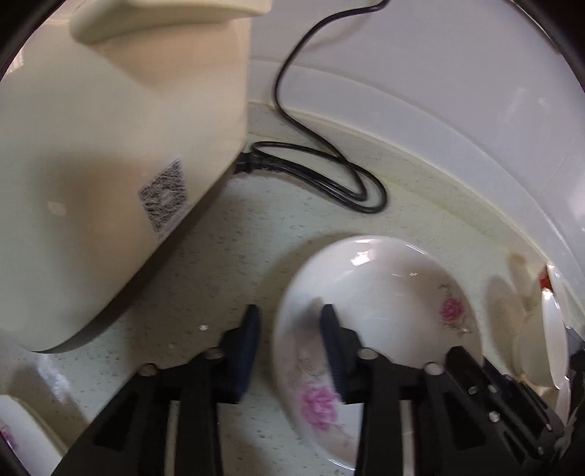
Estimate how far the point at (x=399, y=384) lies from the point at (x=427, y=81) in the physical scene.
~25.5 cm.
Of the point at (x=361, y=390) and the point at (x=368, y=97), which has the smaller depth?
The point at (x=361, y=390).
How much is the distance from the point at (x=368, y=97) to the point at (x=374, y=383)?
~24.7 cm.
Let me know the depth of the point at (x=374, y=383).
~6.1 cm.
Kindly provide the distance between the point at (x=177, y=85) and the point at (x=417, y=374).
~14.2 cm.
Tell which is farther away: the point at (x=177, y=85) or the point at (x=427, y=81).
The point at (x=427, y=81).
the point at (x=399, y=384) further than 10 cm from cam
Nope.
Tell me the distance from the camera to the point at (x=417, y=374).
~6.5 cm.
